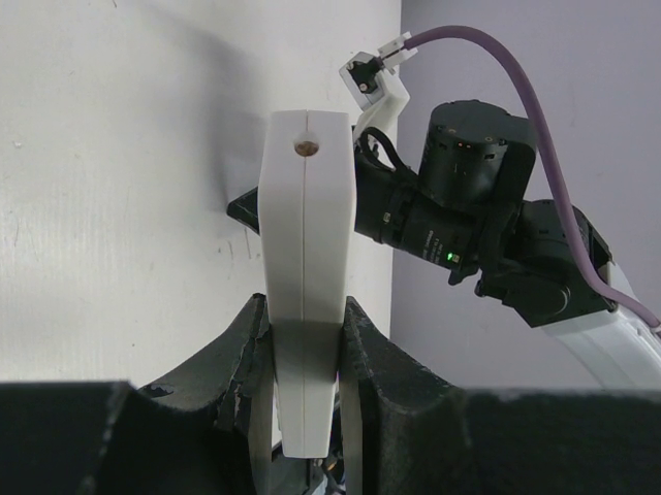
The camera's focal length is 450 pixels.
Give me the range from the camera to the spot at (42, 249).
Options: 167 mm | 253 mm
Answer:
253 mm
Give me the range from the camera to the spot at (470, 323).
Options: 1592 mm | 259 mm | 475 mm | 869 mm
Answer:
869 mm
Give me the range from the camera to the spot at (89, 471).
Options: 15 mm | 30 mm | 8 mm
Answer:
30 mm
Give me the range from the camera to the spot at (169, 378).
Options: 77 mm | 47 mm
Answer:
77 mm
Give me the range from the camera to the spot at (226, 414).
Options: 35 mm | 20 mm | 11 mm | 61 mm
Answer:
61 mm
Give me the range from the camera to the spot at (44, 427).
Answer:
28 mm.
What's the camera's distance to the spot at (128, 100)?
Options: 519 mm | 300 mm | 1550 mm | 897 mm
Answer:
300 mm
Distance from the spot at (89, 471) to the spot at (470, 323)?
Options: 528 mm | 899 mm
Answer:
899 mm
